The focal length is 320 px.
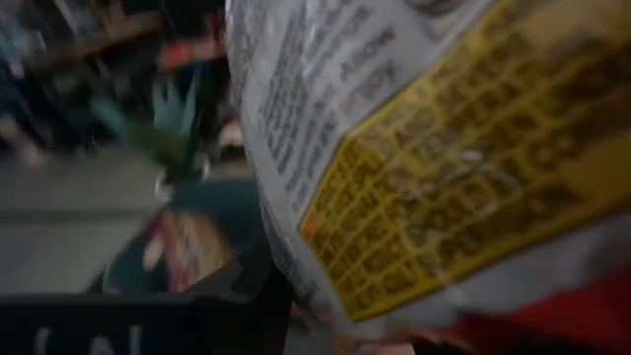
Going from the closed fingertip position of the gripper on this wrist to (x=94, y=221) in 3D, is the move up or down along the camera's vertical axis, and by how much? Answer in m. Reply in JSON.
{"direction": "down", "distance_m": 0.277}

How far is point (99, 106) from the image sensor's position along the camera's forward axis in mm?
502

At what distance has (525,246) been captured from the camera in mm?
45

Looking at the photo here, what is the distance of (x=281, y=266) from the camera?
7.5 centimetres

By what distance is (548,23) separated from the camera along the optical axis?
0.041 metres

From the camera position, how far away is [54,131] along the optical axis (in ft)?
10.701

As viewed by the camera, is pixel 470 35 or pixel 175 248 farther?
pixel 175 248

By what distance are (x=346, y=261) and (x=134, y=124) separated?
1.504 feet

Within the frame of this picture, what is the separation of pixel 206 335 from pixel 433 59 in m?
0.049

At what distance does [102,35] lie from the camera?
3096 millimetres

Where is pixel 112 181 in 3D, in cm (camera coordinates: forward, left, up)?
(275.1, 178.2, -1.4)

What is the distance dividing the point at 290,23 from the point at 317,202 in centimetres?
3.4

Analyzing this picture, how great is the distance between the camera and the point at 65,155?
348.0 cm

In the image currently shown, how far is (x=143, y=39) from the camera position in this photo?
127.37 inches

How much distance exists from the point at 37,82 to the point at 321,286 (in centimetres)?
409.6

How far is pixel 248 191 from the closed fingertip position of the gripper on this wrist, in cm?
32.3

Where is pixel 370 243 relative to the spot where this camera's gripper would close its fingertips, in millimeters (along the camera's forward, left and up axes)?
(-51, 1, 8)

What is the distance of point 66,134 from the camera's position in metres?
3.329

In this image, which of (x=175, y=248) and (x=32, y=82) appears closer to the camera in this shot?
(x=175, y=248)

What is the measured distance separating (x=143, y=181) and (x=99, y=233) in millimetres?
590

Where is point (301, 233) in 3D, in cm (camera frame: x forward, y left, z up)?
(6.9, 0.4, -1.1)

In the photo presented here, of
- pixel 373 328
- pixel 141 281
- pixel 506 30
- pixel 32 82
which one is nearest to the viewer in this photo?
pixel 506 30

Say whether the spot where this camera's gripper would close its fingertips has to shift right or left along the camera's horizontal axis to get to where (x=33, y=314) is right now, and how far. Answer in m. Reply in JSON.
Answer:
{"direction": "left", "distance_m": 0.040}

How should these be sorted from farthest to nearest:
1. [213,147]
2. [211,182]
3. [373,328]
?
1. [213,147]
2. [211,182]
3. [373,328]

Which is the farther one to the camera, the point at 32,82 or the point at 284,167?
the point at 32,82

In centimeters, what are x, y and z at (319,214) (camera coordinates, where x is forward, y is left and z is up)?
(6.4, 0.0, -0.7)

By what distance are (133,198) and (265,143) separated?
9.065 ft
